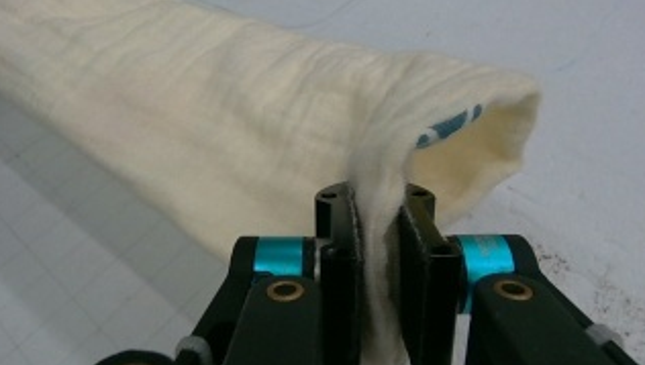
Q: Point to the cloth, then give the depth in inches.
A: (199, 102), 6.1 inches
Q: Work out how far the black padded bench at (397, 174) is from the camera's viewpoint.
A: Black padded bench not visible.
